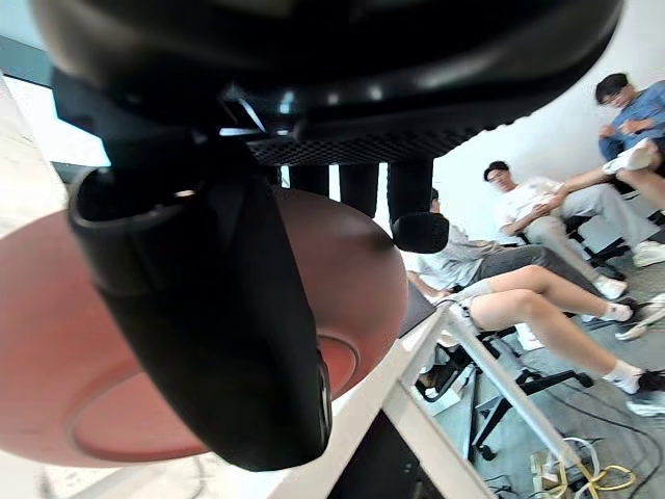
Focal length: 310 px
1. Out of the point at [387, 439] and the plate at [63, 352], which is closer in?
plate at [63, 352]
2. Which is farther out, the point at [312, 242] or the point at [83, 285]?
point at [312, 242]
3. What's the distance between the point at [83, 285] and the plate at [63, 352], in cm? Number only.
1.6
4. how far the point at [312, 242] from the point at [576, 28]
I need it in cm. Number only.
7.0
